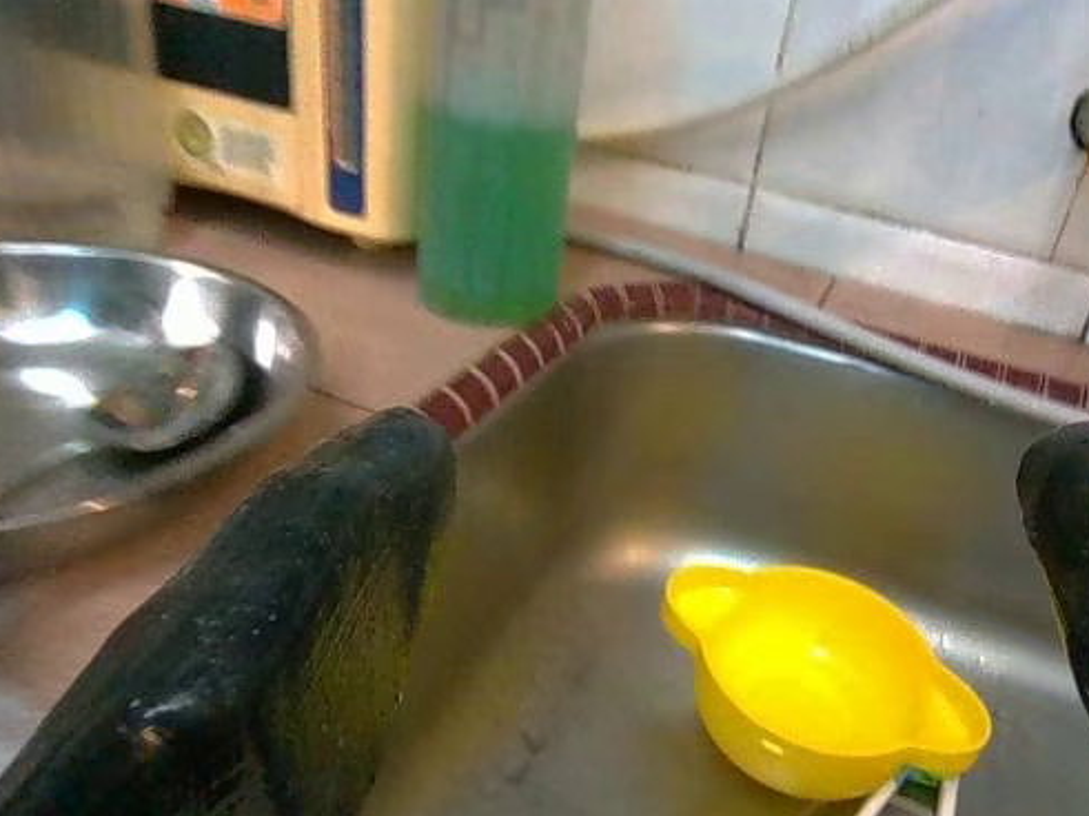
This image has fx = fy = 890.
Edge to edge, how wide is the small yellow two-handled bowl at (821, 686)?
11.4 cm
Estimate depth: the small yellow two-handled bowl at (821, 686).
37.7 cm
